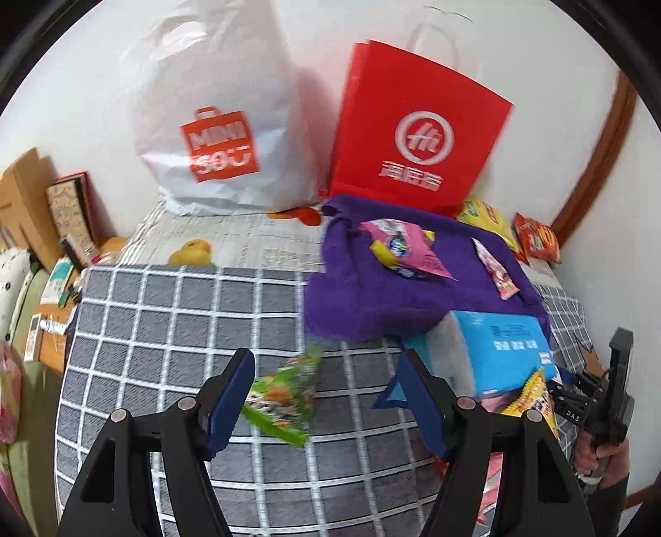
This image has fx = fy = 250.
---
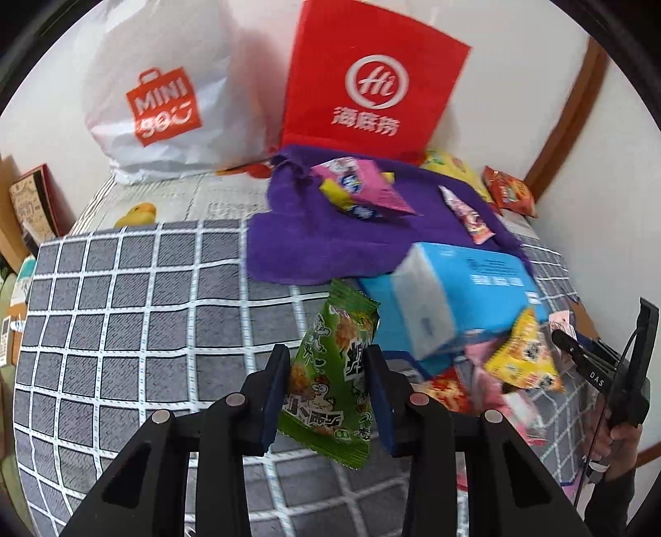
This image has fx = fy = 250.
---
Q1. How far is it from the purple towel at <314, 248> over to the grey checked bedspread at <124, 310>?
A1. About 0.168 m.

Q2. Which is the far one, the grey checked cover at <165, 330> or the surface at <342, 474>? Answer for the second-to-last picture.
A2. the grey checked cover at <165, 330>

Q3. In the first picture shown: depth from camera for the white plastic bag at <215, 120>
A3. It's 0.222 m away.

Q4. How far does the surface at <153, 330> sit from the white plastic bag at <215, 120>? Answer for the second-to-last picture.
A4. The distance is about 0.235 m.

